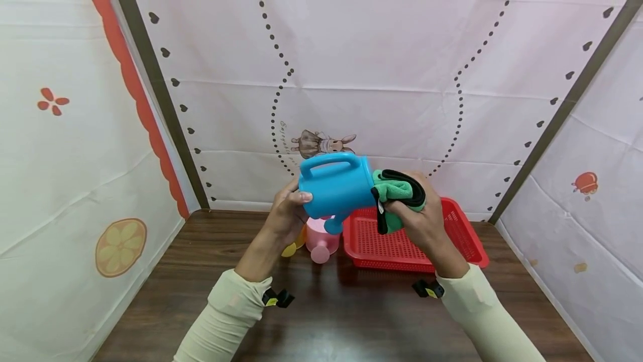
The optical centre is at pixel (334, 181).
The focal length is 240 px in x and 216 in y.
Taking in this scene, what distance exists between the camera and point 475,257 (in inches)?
23.28

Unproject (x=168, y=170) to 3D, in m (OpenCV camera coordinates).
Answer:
(-0.436, -0.031, 0.643)

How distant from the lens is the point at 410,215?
1.128 ft

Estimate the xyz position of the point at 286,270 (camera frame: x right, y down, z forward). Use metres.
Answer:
(-0.122, 0.252, 0.625)

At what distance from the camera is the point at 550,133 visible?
62.7 centimetres

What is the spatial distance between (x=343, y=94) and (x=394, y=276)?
0.520 metres

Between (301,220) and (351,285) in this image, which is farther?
(351,285)

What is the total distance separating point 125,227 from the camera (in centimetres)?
51.5

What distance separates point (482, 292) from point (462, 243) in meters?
0.334

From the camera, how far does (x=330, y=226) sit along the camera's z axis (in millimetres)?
497

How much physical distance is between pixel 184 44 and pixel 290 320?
2.206 ft

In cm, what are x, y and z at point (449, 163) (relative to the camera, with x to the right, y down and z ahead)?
(32.8, -5.6, 69.5)

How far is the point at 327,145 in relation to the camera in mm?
652

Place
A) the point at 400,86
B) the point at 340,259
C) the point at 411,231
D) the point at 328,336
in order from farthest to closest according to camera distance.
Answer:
the point at 340,259, the point at 400,86, the point at 328,336, the point at 411,231

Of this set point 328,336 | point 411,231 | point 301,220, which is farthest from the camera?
point 328,336

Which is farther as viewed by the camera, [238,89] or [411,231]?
[238,89]

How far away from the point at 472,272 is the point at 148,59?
0.737m

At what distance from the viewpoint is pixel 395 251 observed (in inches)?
27.28

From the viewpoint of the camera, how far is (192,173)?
27.58 inches

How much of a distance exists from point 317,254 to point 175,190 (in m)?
0.454

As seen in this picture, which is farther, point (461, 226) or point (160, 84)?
point (461, 226)

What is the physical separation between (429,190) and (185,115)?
58.4 centimetres

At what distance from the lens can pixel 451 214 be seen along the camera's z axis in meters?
0.729
